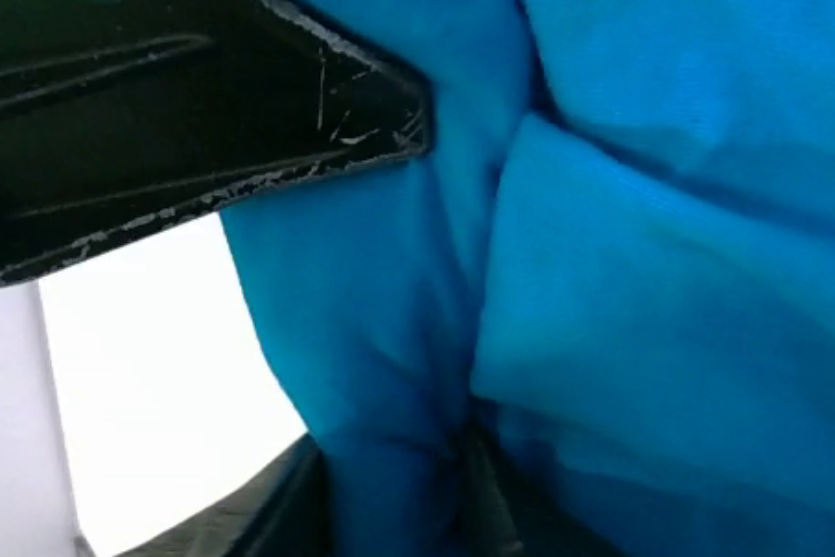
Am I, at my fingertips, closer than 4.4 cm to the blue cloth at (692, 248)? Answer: no
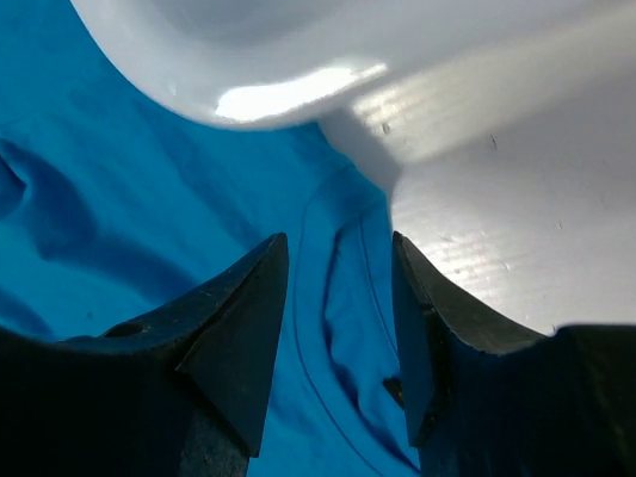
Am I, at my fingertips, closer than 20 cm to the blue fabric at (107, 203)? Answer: yes
